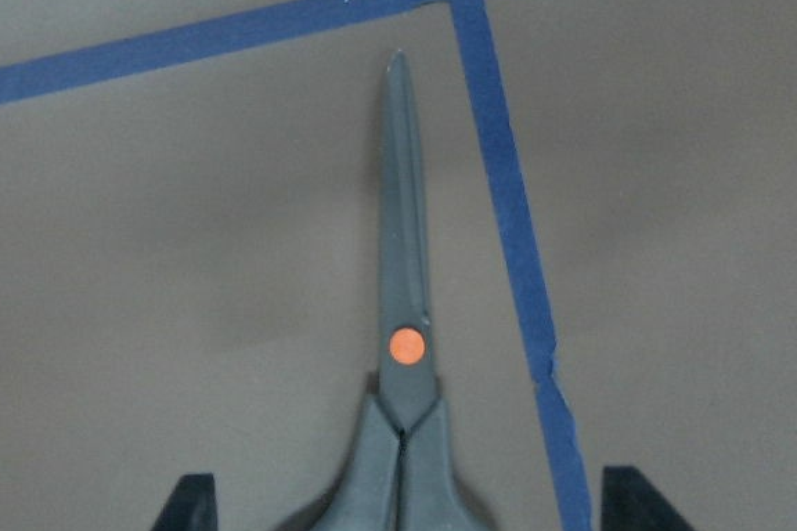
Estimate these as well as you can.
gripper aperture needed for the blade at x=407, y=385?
1.3 centimetres

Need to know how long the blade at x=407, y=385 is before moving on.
10.4 centimetres

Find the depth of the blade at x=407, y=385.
18.4 centimetres

